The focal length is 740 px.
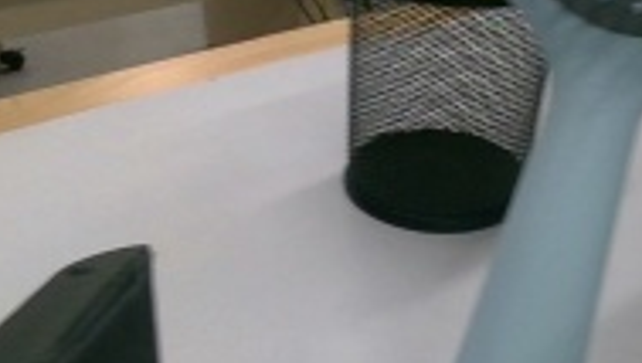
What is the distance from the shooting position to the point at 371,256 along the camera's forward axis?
289 millimetres

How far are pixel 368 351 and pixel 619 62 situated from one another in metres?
0.128

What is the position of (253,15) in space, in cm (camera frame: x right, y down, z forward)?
(-15.7, -39.1, 180.0)

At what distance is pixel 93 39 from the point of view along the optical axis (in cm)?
215.5

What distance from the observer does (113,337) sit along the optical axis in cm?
8.2

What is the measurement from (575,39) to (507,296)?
5.7cm

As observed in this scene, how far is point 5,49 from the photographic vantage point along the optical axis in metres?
2.098

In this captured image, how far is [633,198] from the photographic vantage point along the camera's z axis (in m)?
0.324

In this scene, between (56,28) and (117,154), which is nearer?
(117,154)

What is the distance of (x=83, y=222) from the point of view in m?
0.314

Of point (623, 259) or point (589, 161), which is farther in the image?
point (623, 259)

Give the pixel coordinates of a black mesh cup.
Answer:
(439, 76)

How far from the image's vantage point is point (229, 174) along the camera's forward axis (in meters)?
0.348

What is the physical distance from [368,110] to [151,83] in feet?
0.740

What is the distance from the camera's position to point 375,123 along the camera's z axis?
0.300m

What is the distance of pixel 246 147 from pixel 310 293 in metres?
0.121

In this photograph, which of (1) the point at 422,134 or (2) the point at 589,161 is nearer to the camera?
(2) the point at 589,161

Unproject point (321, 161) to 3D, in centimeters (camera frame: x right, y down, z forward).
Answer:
(0.1, -0.9, 35.8)
